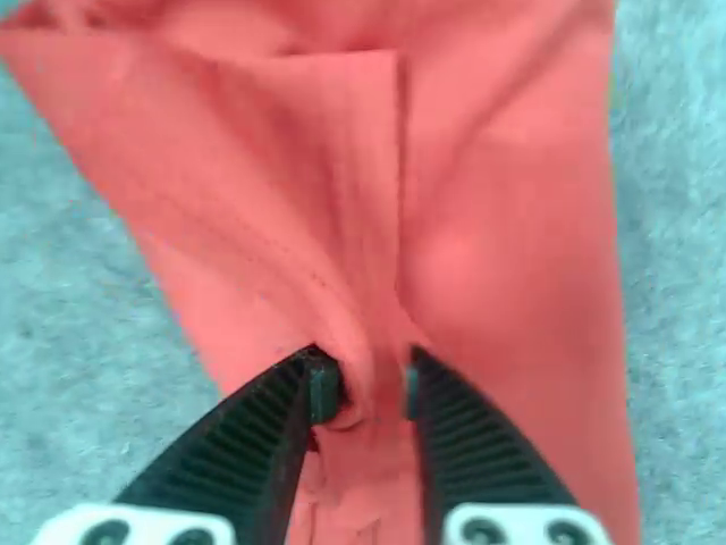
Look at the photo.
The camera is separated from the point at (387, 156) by 12.8 cm.
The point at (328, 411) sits 12.4 cm from the camera.
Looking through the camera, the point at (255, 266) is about 12.7 cm away.
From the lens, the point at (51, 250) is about 13.7 cm away.
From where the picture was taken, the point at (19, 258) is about 13.6 cm away.
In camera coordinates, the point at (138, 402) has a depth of 15.3 cm.
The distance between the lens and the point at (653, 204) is 15.2 cm.
